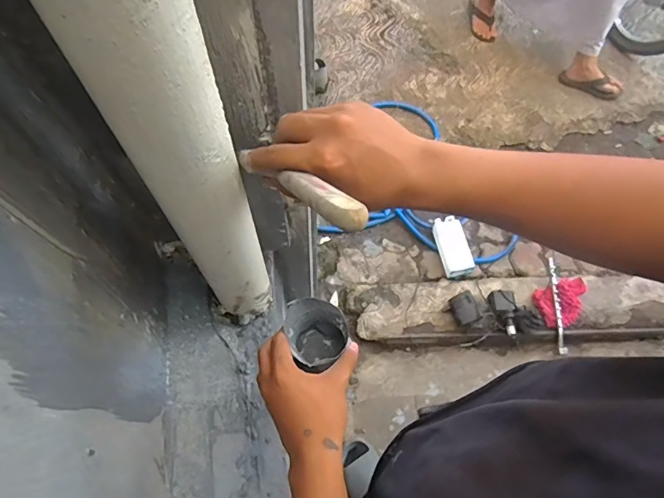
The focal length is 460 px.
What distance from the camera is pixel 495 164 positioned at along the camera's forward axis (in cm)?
34.3

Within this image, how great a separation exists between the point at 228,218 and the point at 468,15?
6.896 ft

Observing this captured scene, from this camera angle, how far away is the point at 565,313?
1485 mm

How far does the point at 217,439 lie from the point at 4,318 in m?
0.372

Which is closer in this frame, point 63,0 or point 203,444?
point 63,0

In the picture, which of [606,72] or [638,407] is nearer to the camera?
[638,407]

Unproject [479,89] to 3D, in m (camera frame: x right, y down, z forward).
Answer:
(0.631, -0.683, 1.957)

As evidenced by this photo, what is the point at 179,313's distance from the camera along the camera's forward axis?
64.3 centimetres

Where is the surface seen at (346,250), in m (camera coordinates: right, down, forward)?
(0.054, 0.006, 1.630)

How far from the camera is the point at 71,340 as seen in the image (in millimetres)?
372

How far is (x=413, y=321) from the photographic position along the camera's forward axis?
1483 mm

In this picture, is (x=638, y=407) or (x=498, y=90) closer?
(x=638, y=407)

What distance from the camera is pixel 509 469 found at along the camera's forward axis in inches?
13.79

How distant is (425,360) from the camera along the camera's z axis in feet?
4.810

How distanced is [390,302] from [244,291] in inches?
38.99

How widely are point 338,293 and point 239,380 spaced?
0.933 meters

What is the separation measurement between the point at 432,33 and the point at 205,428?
200.6 cm

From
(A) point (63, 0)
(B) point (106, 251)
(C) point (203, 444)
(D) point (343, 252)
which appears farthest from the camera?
(D) point (343, 252)

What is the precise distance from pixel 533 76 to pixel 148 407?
6.598ft

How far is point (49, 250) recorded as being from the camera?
35.7 cm

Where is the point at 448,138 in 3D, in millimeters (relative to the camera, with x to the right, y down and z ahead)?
(471, -447, 1843)

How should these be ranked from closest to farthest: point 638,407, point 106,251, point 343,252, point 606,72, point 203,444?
point 638,407
point 106,251
point 203,444
point 343,252
point 606,72

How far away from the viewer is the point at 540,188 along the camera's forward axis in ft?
1.122
